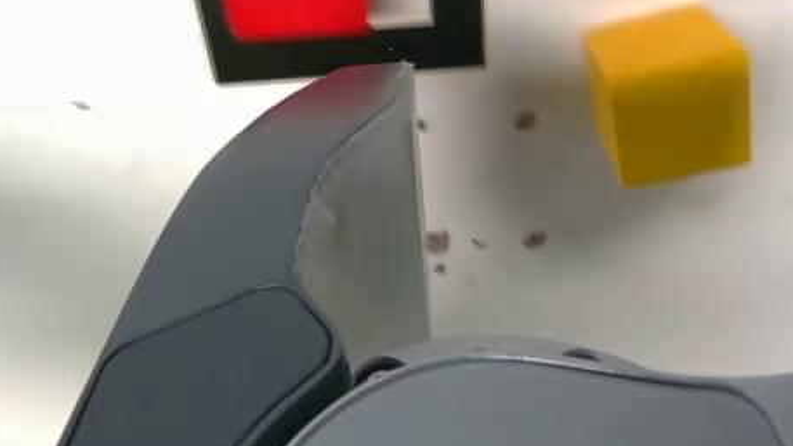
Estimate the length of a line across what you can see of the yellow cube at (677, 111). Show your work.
Physical size ~ 5.8 cm
Edge pixels: (654, 7), (691, 174)
Size in the image = sqrt((691 - 654)**2 + (174 - 7)**2) = 171 px
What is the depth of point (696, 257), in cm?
27.9
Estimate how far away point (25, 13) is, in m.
0.234
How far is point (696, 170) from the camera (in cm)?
20.9
